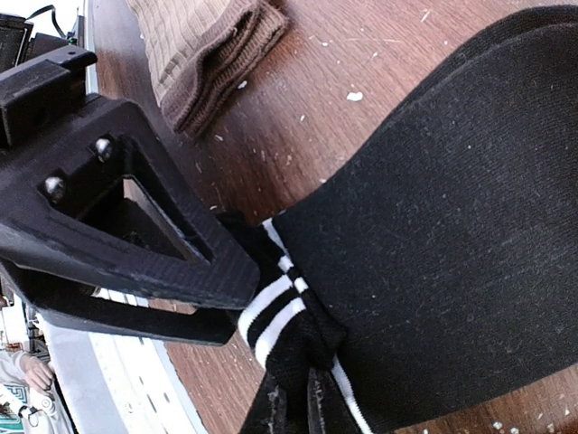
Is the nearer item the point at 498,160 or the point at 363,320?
the point at 498,160

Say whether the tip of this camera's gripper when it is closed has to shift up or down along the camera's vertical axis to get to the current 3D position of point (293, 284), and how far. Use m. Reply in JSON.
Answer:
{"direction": "up", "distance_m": 0.033}

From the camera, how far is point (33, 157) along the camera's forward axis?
0.06 m

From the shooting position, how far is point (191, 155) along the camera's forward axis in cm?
13.2

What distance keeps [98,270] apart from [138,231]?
4.9 centimetres

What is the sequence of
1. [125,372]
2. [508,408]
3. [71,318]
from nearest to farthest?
1. [508,408]
2. [71,318]
3. [125,372]

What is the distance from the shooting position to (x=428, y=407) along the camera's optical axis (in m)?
0.07

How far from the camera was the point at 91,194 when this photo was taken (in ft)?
0.26

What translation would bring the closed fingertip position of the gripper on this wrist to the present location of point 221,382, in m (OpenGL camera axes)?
(-0.035, -0.023, -0.032)

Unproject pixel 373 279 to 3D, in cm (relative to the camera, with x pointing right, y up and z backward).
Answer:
(2.2, -1.8, -8.2)

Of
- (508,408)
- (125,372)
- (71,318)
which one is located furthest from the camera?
(125,372)

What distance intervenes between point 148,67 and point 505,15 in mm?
185

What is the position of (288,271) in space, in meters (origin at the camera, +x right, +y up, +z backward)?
(-0.002, -0.018, -0.095)

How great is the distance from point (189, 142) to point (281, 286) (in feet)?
0.27

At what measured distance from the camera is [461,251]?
0.07m

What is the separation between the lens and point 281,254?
0.322ft

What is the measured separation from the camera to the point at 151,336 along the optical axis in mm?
90

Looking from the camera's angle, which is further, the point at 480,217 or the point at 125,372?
the point at 125,372

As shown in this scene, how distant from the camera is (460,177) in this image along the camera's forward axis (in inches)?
2.64

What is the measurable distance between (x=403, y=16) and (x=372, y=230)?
2.60 inches

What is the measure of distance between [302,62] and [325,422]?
0.354ft

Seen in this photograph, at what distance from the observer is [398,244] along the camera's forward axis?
7.8 cm

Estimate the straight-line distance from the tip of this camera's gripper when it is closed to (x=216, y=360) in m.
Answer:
0.05

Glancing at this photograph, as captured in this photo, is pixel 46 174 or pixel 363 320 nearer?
pixel 46 174

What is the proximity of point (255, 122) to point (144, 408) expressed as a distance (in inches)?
8.31

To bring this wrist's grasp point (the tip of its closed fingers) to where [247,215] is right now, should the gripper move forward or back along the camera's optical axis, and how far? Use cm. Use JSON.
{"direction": "forward", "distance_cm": 2.0}

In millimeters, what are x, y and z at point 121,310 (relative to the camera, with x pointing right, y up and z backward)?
(-59, -33, -90)
